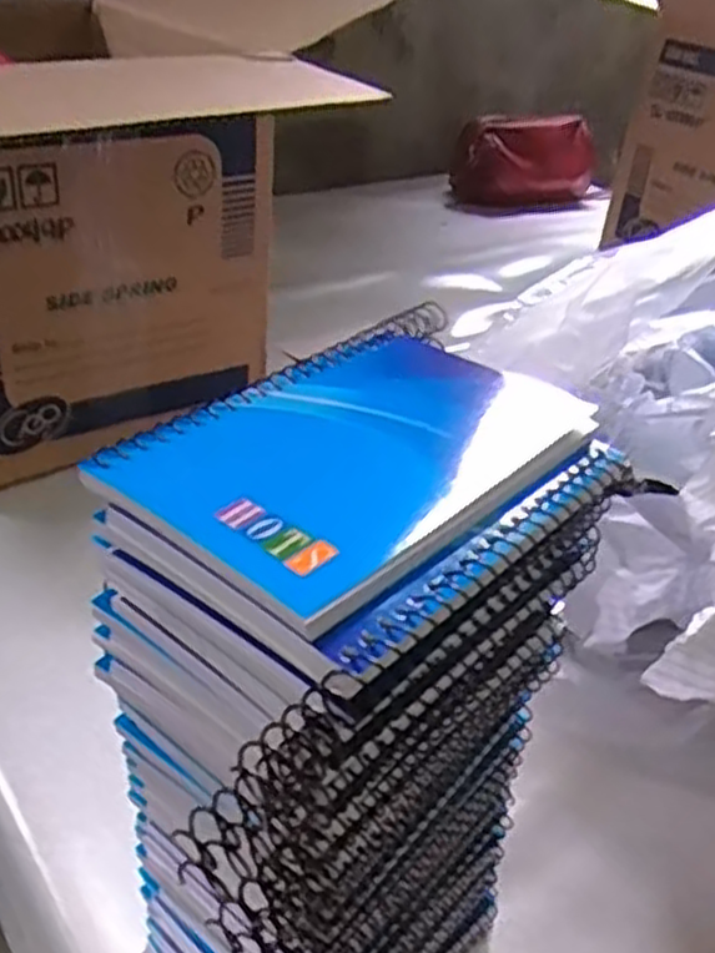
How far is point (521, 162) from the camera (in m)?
1.371
